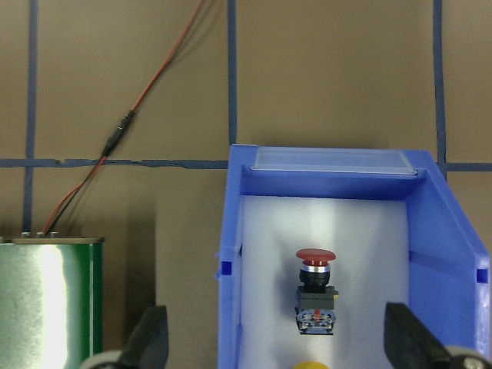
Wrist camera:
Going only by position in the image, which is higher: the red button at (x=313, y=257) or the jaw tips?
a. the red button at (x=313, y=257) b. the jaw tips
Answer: a
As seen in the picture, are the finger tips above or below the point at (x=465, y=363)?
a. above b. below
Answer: a
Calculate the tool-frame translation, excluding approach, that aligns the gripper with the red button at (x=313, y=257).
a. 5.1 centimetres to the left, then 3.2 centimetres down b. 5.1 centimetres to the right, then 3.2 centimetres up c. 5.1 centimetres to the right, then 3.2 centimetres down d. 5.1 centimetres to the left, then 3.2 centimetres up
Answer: c
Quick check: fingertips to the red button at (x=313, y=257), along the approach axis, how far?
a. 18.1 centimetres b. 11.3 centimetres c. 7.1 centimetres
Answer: a
